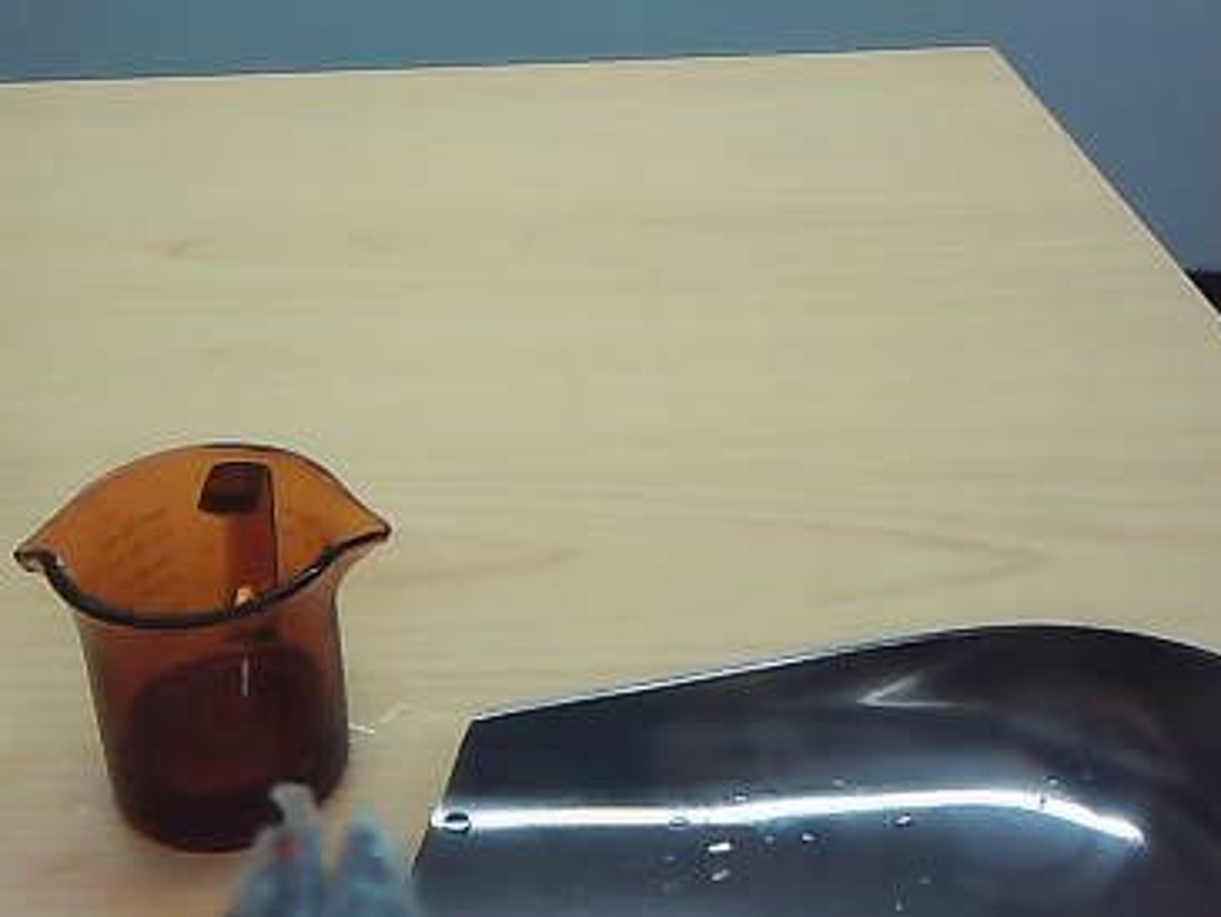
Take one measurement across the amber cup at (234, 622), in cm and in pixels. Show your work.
True span ≈ 7.4 cm
Edges: (165, 451), (300, 782)
Span in the image = √((300 − 165)² + (782 − 451)²) = 357 px
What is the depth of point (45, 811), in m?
0.318
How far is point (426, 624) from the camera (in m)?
0.364
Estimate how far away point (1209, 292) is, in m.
2.011
